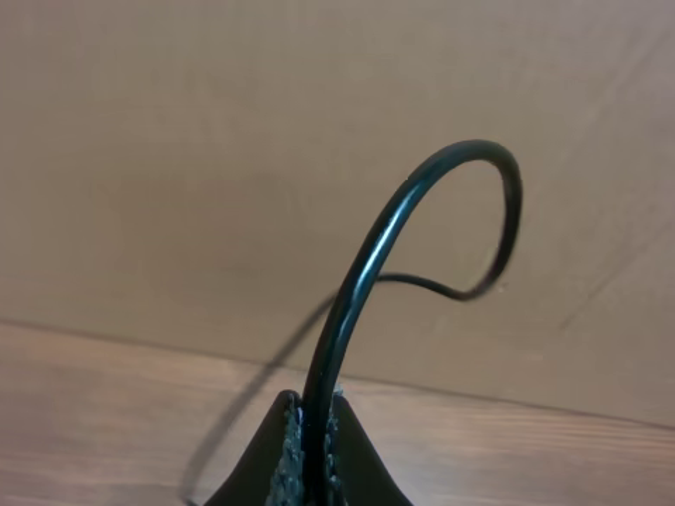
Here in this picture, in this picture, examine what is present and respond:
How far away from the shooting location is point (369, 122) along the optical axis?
363 mm

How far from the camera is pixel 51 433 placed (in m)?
0.505

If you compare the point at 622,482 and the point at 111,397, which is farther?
the point at 622,482

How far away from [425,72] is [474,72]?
35 mm

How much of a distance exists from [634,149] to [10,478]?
2.206ft

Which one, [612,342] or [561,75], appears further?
[612,342]

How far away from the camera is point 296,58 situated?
0.331 meters

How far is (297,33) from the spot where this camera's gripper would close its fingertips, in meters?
0.293

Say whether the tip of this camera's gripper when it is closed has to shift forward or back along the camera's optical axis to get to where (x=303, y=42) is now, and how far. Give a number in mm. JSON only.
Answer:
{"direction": "forward", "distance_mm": 228}

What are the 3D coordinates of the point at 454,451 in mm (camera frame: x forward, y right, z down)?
(600, 153, 260)

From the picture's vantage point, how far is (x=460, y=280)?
489 millimetres

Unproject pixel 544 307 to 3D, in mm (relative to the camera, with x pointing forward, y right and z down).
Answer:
(514, 230, 60)

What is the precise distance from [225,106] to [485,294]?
33.0 centimetres

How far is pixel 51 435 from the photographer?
0.504 metres

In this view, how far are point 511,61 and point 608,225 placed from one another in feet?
0.641

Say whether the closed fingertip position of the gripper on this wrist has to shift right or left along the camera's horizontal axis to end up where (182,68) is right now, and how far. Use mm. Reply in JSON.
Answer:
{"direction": "left", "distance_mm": 112}

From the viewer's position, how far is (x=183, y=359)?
0.603 metres

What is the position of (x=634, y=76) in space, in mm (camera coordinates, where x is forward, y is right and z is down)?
(325, 208, -123)

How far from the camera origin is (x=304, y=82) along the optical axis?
0.343 m

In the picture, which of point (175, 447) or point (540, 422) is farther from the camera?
point (540, 422)

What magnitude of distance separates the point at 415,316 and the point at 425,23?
326mm

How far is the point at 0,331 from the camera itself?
22.50 inches

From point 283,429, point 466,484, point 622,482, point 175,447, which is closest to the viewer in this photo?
point 283,429

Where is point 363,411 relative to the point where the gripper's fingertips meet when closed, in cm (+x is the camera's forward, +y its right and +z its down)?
(51.6, 3.9, 17.7)

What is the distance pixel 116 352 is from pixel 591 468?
65.7cm

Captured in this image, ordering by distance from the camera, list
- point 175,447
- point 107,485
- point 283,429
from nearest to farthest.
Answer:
point 283,429, point 107,485, point 175,447

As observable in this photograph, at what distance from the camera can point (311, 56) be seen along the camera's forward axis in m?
0.329
